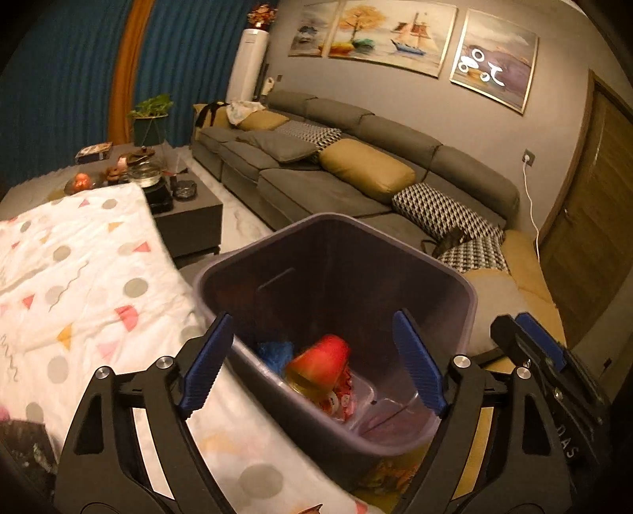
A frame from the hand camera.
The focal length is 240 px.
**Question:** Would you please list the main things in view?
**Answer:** In view are a gripper, a dark bin with a few items inside, a patterned white cloth, a grey and tan sofa with cushions, a low dark table, a potted plant, blue curtains, framed pictures and a wooden door.

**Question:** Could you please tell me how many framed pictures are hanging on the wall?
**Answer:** There are three framed pictures on the wall.

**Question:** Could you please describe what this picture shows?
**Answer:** The picture shows a living room seen from behind a black gripper with blue pads, held over a dark open bin with a red and yellowish item inside, with a long sofa along the wall behind it.

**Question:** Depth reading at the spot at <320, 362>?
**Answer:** 0.28 meters.

